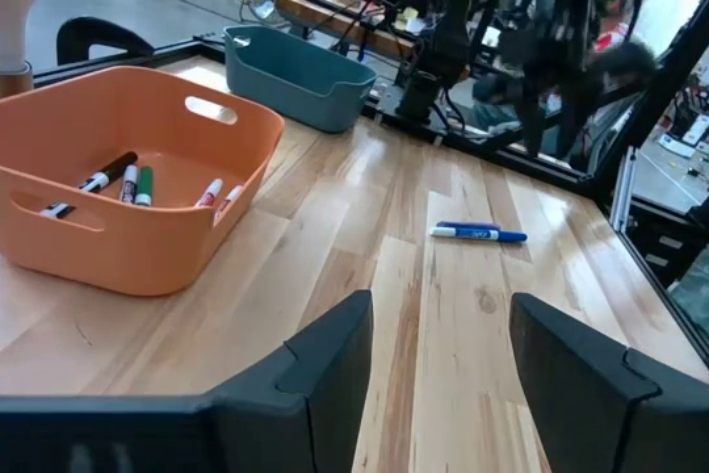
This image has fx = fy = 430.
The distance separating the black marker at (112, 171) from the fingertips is thirty-six centimetres.
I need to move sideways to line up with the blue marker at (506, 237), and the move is ten centimetres to the right.
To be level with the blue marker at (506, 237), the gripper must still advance thirty-eight centimetres.
